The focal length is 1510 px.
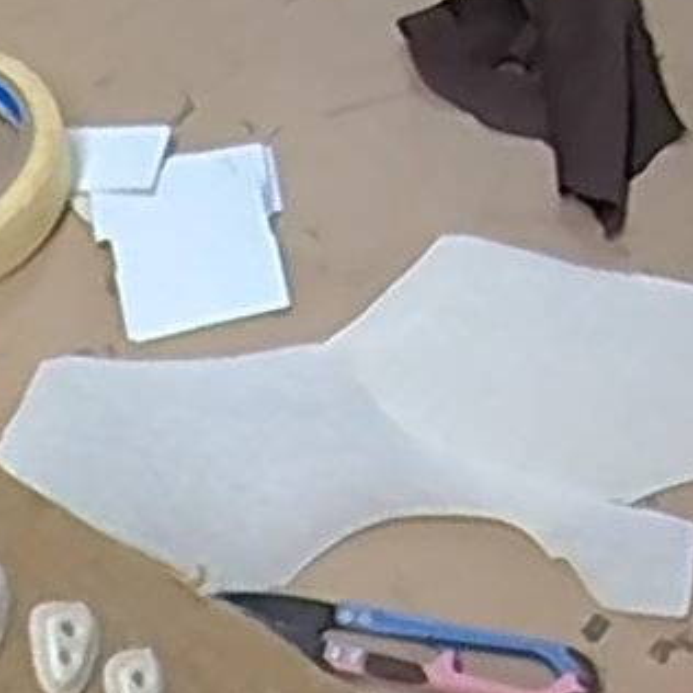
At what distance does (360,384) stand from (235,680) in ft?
0.390

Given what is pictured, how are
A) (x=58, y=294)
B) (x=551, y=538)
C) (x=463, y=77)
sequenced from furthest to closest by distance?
(x=463, y=77)
(x=58, y=294)
(x=551, y=538)

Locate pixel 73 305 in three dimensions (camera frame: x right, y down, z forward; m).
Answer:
(-0.085, -0.013, 0.465)

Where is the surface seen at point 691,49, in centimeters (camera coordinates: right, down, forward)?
(11.8, -10.2, 52.3)

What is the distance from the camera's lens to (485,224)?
0.486 metres

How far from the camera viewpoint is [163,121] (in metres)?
0.509

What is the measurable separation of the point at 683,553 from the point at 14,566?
19.0 centimetres

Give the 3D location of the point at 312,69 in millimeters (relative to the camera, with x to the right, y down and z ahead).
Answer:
(-12, -97, 526)

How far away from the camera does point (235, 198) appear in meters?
0.480

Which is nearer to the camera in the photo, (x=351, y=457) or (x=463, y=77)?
(x=351, y=457)

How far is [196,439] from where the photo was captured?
1.398 ft

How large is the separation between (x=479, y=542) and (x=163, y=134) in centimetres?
17.7

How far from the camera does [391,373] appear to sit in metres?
0.445

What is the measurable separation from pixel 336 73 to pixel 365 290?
96mm

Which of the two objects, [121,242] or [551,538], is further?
[121,242]

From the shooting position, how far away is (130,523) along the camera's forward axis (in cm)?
41.6

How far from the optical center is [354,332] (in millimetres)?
452

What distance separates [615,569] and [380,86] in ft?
0.629

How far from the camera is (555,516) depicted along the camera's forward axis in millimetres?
423

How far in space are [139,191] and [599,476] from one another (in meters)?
0.171

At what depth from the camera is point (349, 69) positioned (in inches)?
20.61

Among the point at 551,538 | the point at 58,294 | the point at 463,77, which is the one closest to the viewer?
the point at 551,538

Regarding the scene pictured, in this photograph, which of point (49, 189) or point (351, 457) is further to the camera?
point (49, 189)
